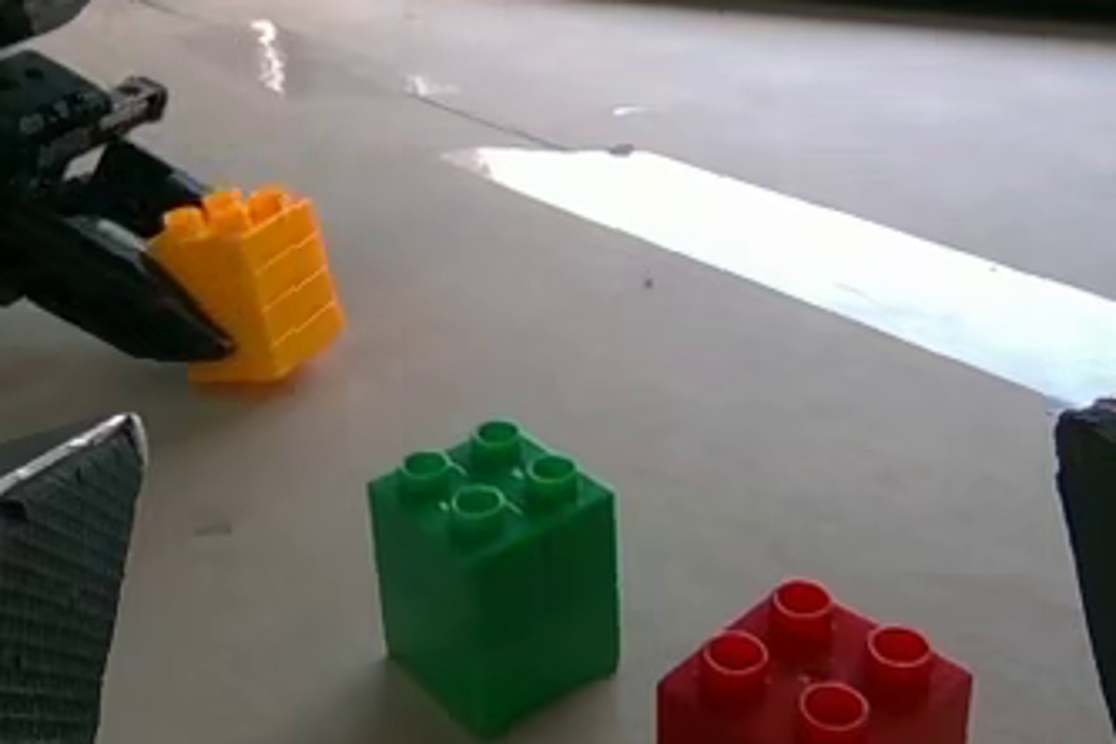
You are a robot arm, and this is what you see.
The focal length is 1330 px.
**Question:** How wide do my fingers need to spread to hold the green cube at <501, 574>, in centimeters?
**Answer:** 4.3 cm

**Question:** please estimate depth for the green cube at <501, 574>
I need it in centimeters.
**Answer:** 21.3 cm

